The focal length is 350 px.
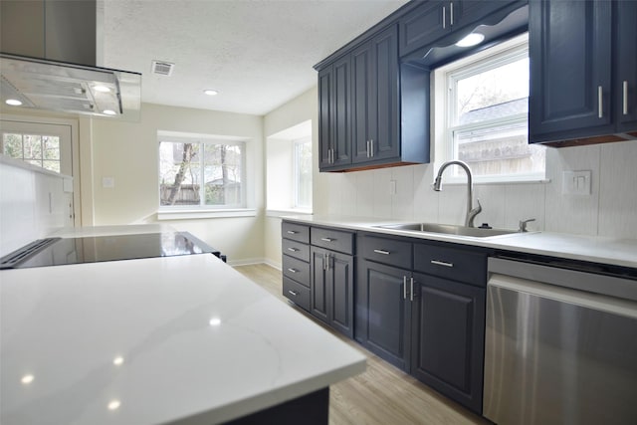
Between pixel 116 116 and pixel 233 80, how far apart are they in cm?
177

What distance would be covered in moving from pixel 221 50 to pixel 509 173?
2.42m

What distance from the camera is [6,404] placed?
1.19ft

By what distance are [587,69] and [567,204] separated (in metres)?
0.67

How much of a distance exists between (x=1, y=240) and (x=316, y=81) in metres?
3.16

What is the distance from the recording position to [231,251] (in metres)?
5.19

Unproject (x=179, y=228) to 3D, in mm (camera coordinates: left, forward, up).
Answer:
(1887, 4715, -216)

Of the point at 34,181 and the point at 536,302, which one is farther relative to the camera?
the point at 34,181

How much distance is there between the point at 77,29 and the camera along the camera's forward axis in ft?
5.25

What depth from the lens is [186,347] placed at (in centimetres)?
49

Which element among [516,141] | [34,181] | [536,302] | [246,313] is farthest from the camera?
[516,141]

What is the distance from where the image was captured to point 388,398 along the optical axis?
1.83 metres

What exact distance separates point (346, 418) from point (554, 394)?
35.3 inches

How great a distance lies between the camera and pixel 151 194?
463 centimetres

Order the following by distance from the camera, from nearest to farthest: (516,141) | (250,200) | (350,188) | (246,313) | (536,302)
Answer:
(246,313), (536,302), (516,141), (350,188), (250,200)

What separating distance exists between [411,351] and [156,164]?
13.3ft

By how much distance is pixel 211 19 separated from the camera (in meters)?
2.42

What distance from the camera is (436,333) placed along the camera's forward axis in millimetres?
1784

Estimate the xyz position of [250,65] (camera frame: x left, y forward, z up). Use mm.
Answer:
(641, 3260, 1384)

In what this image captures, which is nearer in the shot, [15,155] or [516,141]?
[516,141]

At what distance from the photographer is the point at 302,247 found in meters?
3.05

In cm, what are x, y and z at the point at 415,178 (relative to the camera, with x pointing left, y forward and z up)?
(-74, 264, 26)

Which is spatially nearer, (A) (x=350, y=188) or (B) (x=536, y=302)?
(B) (x=536, y=302)
